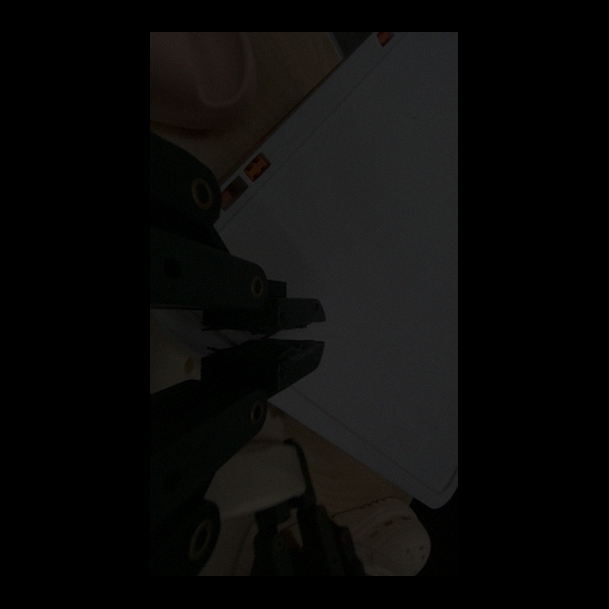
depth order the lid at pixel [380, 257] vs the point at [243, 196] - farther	the lid at pixel [380, 257]
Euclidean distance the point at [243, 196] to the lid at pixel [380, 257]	2.8 inches
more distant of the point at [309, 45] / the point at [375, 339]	the point at [309, 45]
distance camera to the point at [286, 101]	10.7 inches
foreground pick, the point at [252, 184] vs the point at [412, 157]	the point at [252, 184]
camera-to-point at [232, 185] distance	3.7 inches
